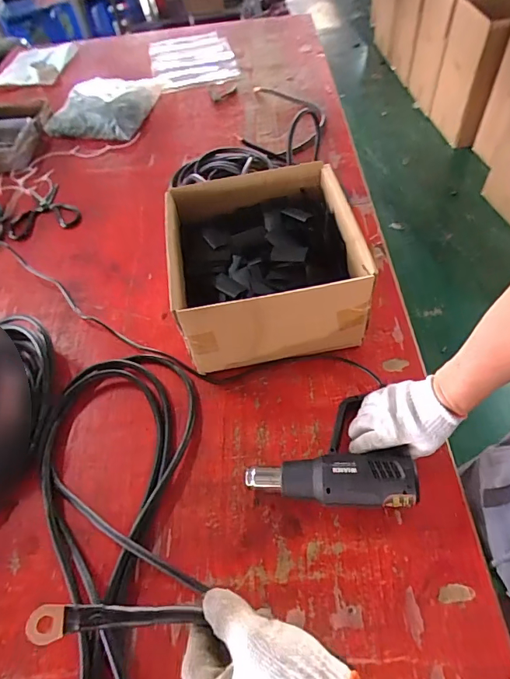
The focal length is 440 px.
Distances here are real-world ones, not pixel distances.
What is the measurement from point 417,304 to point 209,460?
51.68 inches

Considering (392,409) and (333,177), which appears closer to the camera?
(392,409)

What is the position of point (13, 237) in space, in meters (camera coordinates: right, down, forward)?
(-0.551, -0.233, 0.994)

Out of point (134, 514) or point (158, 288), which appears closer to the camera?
point (134, 514)

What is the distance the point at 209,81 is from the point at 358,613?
4.482 feet

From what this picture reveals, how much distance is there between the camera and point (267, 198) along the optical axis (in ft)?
2.774

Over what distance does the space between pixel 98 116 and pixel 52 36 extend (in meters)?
1.415

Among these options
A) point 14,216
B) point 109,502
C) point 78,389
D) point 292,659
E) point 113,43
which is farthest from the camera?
point 113,43

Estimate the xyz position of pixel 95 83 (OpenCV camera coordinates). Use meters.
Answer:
(-0.467, -0.748, 1.273)

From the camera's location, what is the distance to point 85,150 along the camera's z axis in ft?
3.979

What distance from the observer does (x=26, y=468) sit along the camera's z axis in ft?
2.228

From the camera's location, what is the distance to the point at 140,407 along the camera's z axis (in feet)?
2.428

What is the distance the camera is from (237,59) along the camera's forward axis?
4.605 feet

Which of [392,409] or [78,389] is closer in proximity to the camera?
[392,409]

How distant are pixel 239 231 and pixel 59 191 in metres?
0.553

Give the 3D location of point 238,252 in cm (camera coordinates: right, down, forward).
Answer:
(-3.1, -15.8, 79.5)

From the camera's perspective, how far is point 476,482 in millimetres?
631

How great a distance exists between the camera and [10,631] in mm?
565

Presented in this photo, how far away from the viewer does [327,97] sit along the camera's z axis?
1331mm

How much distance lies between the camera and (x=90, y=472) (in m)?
0.689

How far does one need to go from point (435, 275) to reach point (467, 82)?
1.107m

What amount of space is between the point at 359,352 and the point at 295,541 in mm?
337

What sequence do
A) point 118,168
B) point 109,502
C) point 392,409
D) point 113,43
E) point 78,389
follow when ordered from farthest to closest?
point 113,43 > point 118,168 > point 78,389 > point 109,502 > point 392,409
